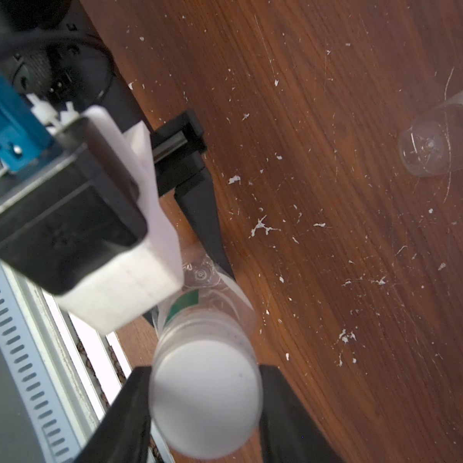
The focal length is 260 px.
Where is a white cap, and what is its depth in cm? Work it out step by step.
Position in the image: (205, 377)
Endpoints: (150, 384), (261, 384)
Size in the image = 261 - 150 = 111 px
Actual size ≈ 3.5 cm
Distance from the camera = focal length × actual size / size in the image = 260 × 3.5 / 111 = 8.2 cm
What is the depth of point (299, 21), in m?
0.308
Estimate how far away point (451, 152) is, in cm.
23.6
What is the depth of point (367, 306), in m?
0.294
